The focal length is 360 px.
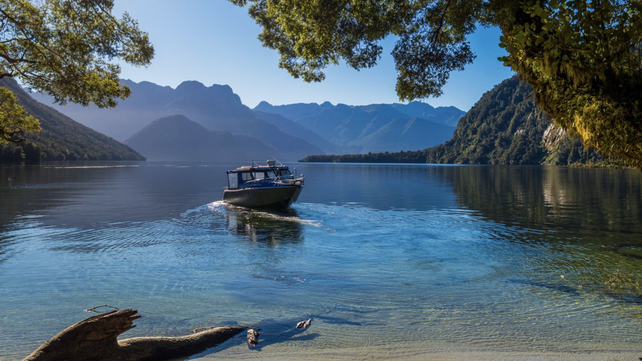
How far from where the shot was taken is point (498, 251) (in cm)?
1725

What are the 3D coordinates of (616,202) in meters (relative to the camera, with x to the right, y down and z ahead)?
(29.61, 2.24, 35.94)

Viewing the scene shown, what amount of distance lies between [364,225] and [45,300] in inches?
718

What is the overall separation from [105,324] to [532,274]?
13570mm

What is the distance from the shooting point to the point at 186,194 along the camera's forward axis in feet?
163

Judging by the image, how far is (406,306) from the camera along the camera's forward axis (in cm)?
1012

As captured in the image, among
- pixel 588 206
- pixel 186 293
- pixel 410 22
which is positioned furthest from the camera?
pixel 588 206

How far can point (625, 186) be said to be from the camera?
53.9 meters

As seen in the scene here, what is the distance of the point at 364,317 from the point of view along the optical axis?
30.7 ft

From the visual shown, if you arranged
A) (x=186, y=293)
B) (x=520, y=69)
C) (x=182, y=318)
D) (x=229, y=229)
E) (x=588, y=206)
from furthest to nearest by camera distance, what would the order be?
(x=588, y=206), (x=229, y=229), (x=186, y=293), (x=182, y=318), (x=520, y=69)

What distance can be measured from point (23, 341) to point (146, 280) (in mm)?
4728

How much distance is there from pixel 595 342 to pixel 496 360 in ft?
8.66

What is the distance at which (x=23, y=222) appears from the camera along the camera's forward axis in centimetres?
2573

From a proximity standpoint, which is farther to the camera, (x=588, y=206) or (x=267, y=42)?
(x=588, y=206)

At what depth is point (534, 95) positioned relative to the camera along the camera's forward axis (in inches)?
313

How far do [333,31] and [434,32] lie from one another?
372 centimetres

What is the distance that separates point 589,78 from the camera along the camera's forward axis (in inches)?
249

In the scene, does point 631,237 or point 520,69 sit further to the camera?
point 631,237

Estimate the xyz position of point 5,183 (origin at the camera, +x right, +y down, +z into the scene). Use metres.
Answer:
(-51.85, 0.45, 58.94)

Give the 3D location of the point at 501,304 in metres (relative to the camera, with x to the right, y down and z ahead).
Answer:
(5.15, 3.53, 10.22)

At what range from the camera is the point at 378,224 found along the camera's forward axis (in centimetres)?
2559

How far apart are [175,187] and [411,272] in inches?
2207

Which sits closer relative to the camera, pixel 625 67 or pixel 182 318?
pixel 625 67
